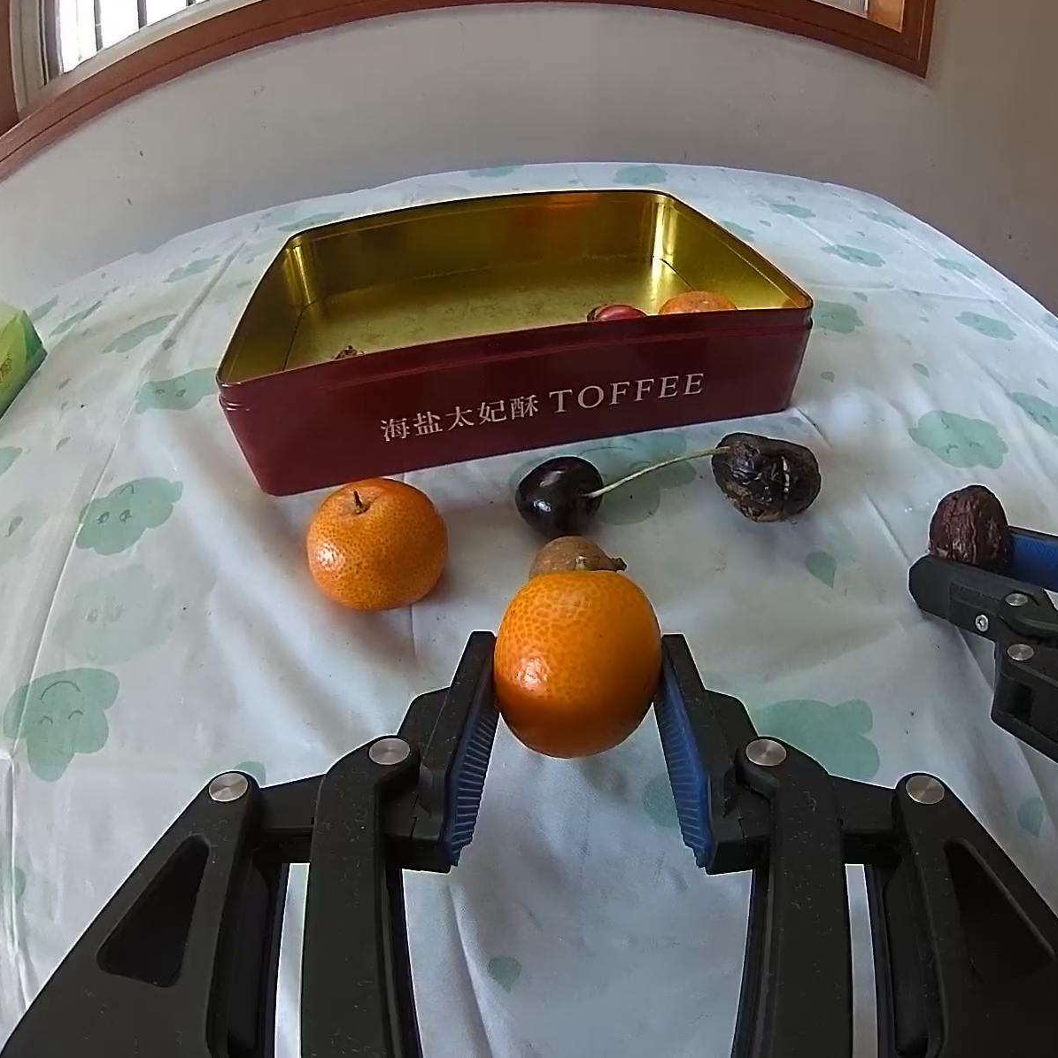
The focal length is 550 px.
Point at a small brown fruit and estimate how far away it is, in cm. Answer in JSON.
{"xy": [968, 524], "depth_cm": 14.2}
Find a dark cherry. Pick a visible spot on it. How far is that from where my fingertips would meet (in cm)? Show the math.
Where the fingertips would meet: pixel (575, 648), depth ≈ 13.1 cm
Dark cherry: pixel (554, 504), depth ≈ 16.4 cm
Forward = object depth - fingertip depth = 16.4 - 13.1 = 3.3 cm
Right of the fingertips ≈ -0.6 cm
Down from the fingertips ≈ -3.5 cm
Distance = sqrt(forward^2 + right^2 + down^2) = sqrt(3.3^2 + (-0.6)^2 + (-3.5)^2) = 4.8 cm
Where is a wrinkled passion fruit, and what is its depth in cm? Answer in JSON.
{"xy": [771, 480], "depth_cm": 16.4}
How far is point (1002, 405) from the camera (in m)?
0.248
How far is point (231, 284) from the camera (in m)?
0.336
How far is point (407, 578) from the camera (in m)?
0.143
